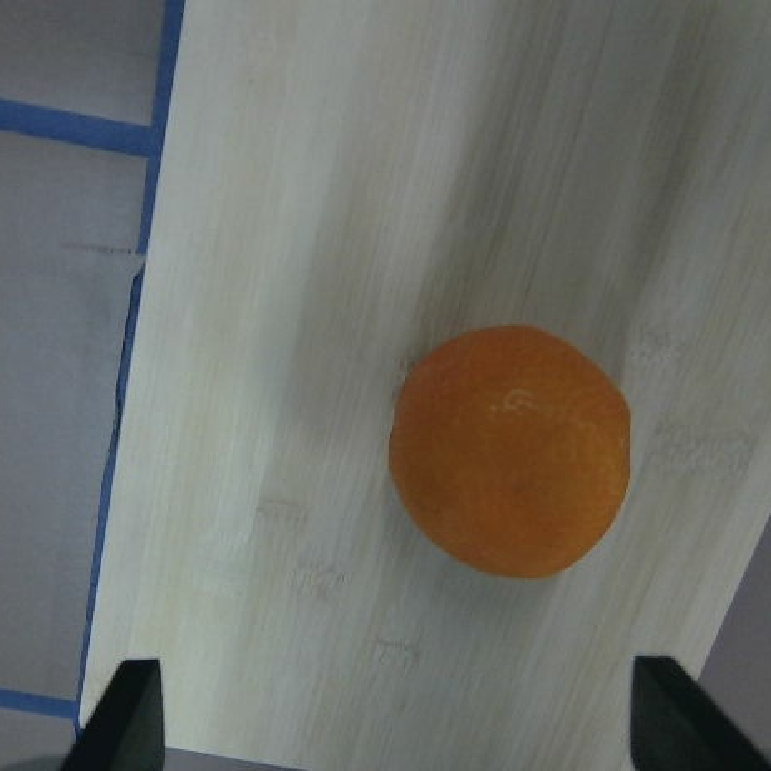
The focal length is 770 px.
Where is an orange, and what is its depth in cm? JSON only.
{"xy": [509, 444], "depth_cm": 19.8}
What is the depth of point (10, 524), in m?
0.284
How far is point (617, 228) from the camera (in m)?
0.244
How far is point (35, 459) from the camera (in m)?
0.276
